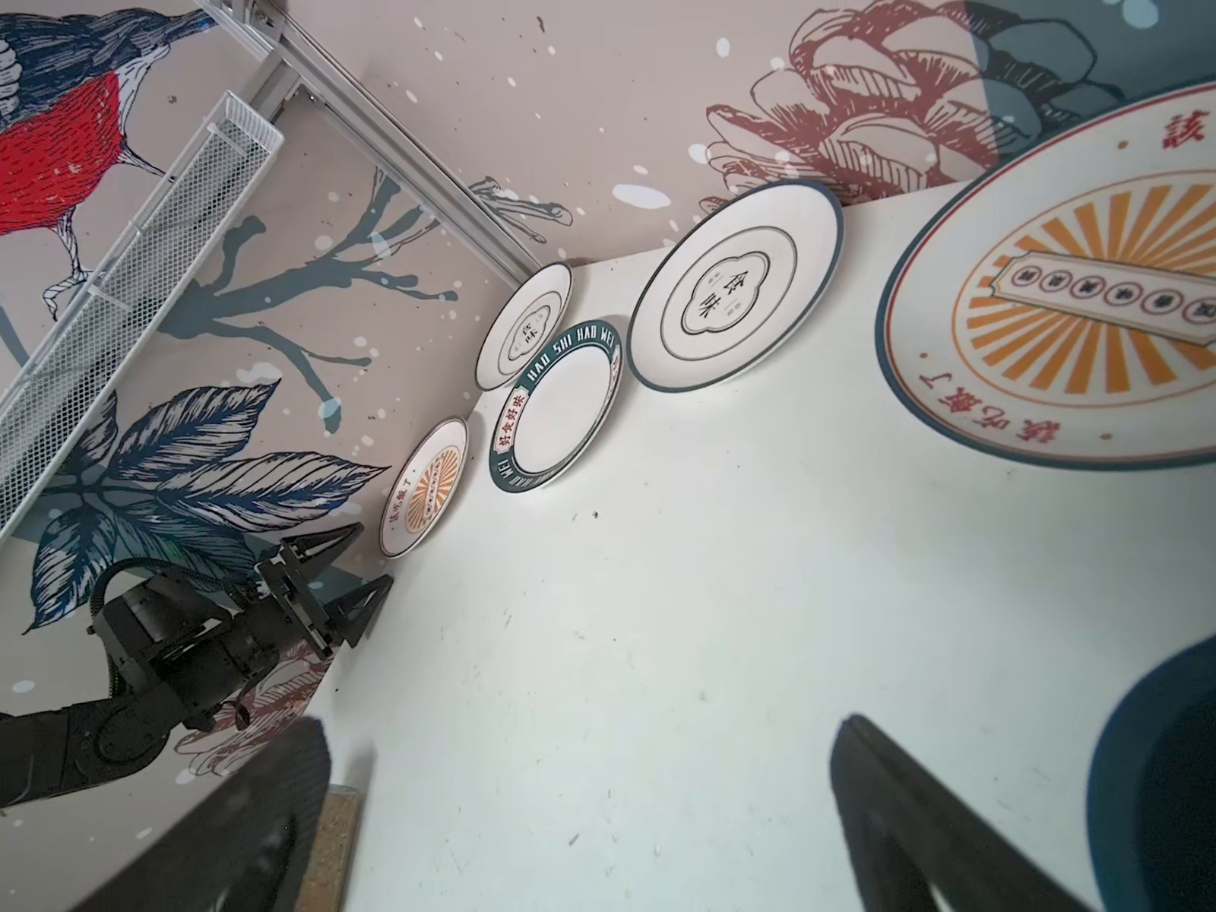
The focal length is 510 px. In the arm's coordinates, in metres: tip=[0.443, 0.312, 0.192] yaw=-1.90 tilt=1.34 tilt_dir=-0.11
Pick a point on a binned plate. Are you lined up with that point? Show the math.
Binned plate: pixel (1097, 311)
Going straight down, the gripper lands at: (898, 860)
Error right in the picture ≈ 0.157 m
Error up in the picture ≈ 0.159 m
Picture right, in the arm's axes = (cos(yaw), sin(yaw)) = (cos(-1.90), sin(-1.90)) = (-0.323, -0.946)
Picture up, in the arm's axes = (-sin(yaw), cos(yaw)) = (0.946, -0.323)
Move = error right * picture right + error up * picture up = 0.157 * (-0.323, -0.946) + 0.159 * (0.946, -0.323) = (0.100, -0.200) m
New position = tip + move = (0.443, 0.312) + (0.100, -0.200) = (0.543, 0.112) m
Distance to move = sqrt(0.100^2 + (-0.200)^2) = 0.224 m
Lined up (within 0.02 m)? 0.224 >= 0.02, so no
